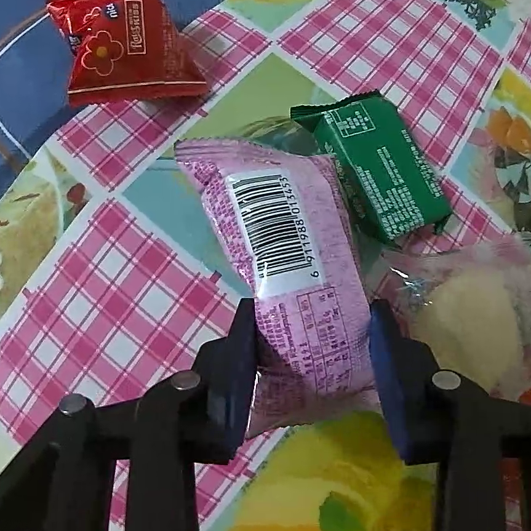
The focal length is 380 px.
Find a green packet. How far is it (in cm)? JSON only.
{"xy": [392, 192], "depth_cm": 16.8}
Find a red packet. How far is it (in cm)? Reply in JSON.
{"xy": [129, 50], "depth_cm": 14.5}
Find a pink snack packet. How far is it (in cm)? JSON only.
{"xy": [276, 211], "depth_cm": 11.3}
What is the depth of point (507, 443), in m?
0.06
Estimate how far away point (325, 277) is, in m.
0.11
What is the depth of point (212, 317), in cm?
15.5
